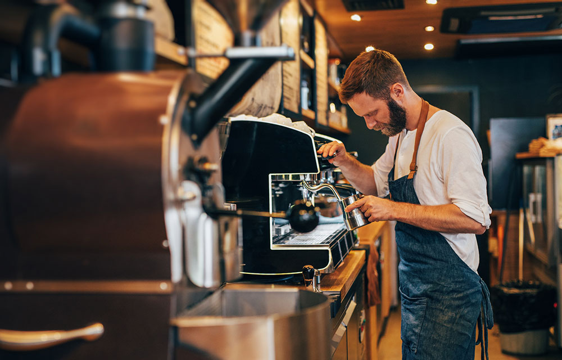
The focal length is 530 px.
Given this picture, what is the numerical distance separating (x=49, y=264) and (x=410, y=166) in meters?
1.37

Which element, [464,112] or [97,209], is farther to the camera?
[464,112]

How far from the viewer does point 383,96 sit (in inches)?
80.9

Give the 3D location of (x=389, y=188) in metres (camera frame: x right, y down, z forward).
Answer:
(0.45, 0.03, 2.22)

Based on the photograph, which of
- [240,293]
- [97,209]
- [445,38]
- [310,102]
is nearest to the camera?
[97,209]

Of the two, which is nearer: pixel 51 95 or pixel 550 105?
pixel 51 95

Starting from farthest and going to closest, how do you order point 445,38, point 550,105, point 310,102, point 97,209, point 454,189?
point 550,105
point 445,38
point 310,102
point 454,189
point 97,209

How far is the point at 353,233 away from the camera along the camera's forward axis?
266 cm

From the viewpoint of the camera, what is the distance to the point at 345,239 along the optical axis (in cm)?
228

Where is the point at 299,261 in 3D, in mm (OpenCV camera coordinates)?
(65, 289, 1873)

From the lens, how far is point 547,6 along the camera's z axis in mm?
3615

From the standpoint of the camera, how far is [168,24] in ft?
3.84

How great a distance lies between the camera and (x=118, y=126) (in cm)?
85

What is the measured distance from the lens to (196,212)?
3.09 ft

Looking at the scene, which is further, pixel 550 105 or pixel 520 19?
pixel 550 105

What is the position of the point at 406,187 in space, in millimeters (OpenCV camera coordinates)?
(471, 26, 1990)

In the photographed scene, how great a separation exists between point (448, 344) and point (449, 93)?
170 inches

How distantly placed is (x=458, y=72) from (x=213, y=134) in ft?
16.9

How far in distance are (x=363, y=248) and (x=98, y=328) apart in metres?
2.17

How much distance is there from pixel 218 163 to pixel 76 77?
308mm

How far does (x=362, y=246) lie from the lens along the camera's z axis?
3027 mm

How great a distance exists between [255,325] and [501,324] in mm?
3540

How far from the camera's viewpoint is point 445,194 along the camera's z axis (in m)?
1.86
